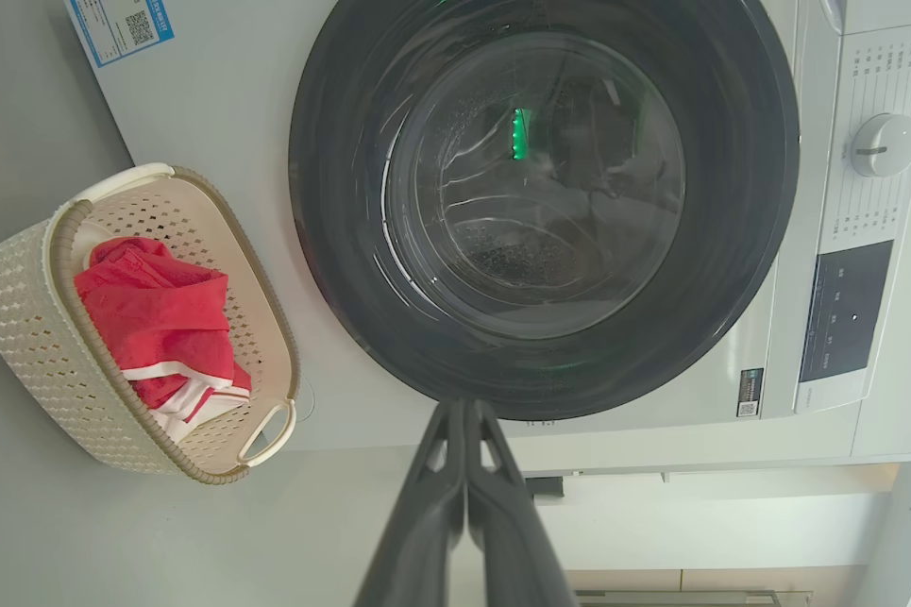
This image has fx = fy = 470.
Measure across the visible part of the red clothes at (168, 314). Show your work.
Actual size ≈ 20.5 cm
Opposite edges: (125, 238), (224, 413)
Apparent size = √((224 - 125)² + (413 - 238)²) = 201 px
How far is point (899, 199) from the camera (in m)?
0.451
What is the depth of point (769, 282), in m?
0.486
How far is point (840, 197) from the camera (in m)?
0.448
